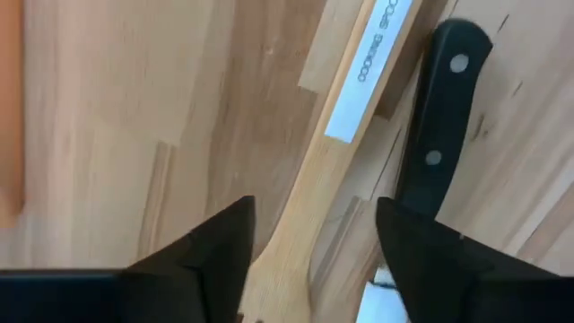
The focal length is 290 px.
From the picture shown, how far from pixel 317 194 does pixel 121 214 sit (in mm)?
112

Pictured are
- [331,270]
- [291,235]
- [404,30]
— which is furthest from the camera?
[331,270]

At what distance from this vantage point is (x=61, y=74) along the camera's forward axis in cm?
13.5

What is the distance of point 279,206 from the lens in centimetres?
15.1

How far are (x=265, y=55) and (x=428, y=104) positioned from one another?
0.230ft

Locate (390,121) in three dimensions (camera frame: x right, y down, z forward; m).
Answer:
(0.046, -0.019, 0.131)

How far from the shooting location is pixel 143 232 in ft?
0.53

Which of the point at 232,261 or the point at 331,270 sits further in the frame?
the point at 331,270

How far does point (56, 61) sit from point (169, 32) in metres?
0.06

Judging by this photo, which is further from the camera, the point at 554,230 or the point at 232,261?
the point at 554,230

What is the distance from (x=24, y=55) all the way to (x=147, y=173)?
0.249 ft

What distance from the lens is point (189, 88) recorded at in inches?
5.27

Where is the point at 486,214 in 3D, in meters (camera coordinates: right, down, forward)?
(0.099, 0.025, 0.145)

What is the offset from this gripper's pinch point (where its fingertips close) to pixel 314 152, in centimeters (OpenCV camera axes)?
(0.0, -2.4, 0.9)

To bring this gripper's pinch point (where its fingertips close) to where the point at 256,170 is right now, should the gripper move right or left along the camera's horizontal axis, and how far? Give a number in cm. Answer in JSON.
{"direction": "left", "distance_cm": 2.6}

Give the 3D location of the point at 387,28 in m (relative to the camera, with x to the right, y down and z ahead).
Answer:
(0.036, -0.050, 0.107)

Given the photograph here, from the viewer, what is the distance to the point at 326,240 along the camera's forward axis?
0.510 ft

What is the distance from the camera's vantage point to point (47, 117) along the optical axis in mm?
143

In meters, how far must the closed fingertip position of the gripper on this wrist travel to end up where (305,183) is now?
0.02

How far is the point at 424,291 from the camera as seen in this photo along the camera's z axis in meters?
0.07

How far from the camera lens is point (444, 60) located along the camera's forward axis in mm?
105

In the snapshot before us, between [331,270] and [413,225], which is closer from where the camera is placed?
[413,225]

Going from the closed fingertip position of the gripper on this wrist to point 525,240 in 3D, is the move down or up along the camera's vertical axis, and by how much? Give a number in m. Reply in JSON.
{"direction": "down", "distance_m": 0.020}

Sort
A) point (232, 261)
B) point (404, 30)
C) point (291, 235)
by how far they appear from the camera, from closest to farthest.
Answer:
point (232, 261) < point (404, 30) < point (291, 235)

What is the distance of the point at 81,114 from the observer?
14.1 centimetres

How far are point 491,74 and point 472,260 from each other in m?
0.10

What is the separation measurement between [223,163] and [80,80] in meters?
0.08
